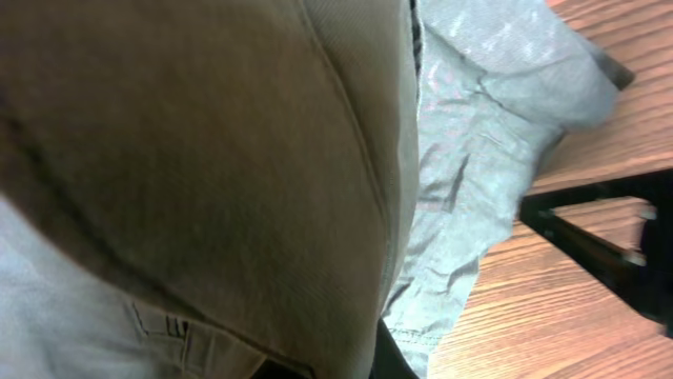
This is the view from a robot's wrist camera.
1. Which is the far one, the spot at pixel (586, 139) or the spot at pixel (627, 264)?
the spot at pixel (586, 139)
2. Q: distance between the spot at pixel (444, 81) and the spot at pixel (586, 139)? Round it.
12 cm
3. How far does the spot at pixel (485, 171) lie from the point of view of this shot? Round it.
22 cm
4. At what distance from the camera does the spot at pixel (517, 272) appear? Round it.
25 cm
